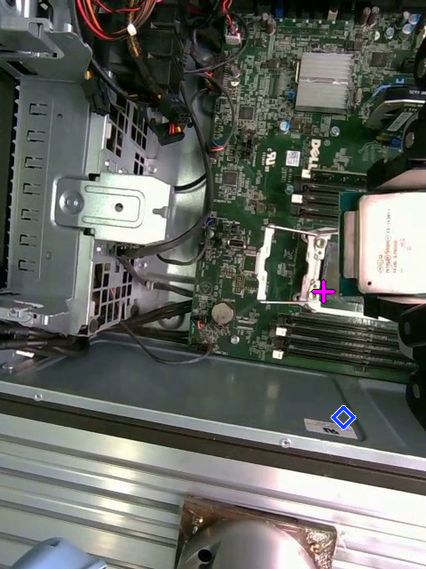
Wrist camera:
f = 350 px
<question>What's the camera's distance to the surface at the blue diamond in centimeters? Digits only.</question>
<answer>23.2</answer>
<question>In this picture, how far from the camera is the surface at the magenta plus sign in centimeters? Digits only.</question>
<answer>31.2</answer>
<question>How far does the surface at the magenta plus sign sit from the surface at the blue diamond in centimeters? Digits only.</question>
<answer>11.5</answer>
